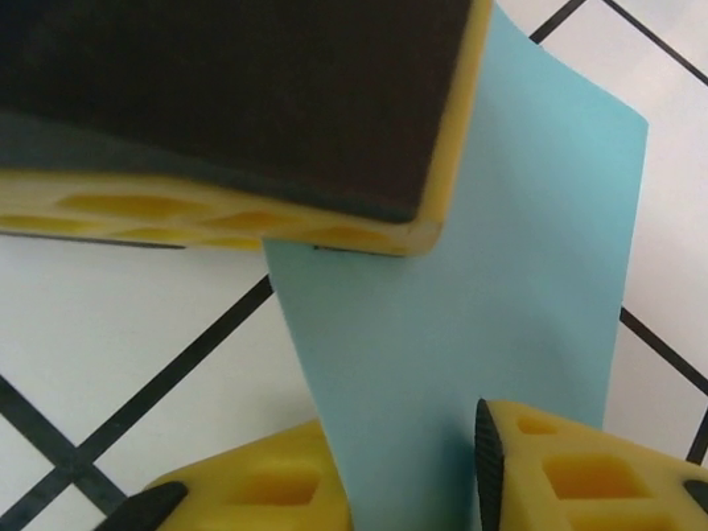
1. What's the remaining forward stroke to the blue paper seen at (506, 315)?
0.029 m.
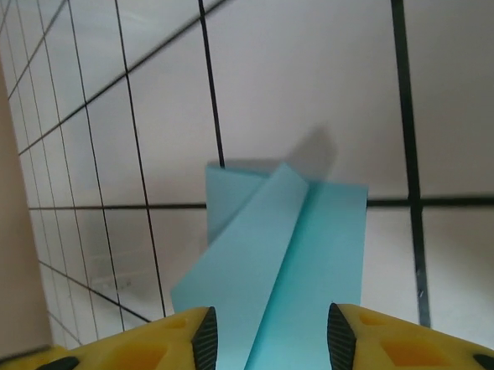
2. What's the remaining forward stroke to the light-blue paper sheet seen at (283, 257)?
0.056 m.
